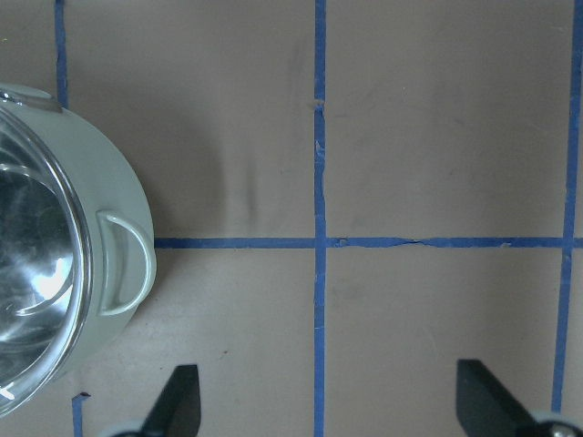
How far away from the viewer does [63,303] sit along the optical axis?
37.1 centimetres

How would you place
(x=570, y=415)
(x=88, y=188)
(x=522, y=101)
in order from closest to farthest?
(x=88, y=188) → (x=522, y=101) → (x=570, y=415)

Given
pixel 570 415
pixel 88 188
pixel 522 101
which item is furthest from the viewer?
pixel 570 415

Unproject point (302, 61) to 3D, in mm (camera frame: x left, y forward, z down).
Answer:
(-9, 391, -145)

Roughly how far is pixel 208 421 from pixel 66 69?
1.210 ft

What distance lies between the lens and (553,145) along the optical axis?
0.393m

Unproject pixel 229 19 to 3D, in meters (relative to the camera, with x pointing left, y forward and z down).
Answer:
(0.059, 0.389, -0.183)

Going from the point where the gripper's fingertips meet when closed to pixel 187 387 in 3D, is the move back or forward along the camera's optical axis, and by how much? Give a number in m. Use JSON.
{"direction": "back", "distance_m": 0.032}

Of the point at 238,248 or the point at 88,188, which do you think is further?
the point at 238,248

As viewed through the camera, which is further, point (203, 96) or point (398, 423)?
point (398, 423)

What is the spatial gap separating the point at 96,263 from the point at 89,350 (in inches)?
3.45

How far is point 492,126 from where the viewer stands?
1.288 feet

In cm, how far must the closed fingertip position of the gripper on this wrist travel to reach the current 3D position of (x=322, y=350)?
26.7

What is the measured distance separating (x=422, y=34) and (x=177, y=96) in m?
0.233

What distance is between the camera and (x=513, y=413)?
0.360 feet

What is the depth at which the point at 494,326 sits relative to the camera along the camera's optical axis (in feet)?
1.350

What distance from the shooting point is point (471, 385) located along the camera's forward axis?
0.431 ft

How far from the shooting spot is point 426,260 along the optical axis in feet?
1.333

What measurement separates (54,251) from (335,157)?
26.7 cm

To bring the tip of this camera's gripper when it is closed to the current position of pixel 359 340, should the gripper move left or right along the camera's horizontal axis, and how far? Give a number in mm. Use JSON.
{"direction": "right", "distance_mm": 53}

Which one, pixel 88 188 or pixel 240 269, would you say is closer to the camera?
pixel 88 188

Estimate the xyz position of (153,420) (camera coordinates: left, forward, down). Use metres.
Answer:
(0.037, 0.111, 0.053)

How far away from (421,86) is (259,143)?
159mm

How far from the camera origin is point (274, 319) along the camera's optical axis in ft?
1.361

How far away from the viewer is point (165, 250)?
410 mm

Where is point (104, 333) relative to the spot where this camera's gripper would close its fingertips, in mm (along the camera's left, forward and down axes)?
(158, 168, 32)

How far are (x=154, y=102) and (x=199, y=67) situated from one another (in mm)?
54
